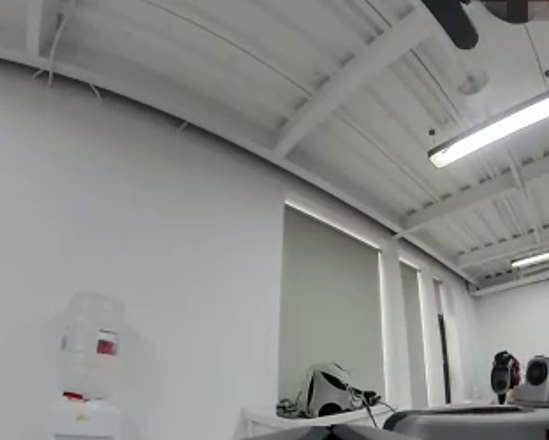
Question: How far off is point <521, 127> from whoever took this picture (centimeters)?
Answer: About 145.6 cm from the camera.

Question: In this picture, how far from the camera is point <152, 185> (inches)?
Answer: 71.9 in or so.

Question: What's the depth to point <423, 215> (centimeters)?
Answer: 302.8 cm or so.

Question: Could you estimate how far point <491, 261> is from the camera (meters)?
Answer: 3.843 m from the camera.

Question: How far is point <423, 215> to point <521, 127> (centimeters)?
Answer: Best guess: 171.5 cm.

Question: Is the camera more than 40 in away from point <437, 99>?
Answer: yes

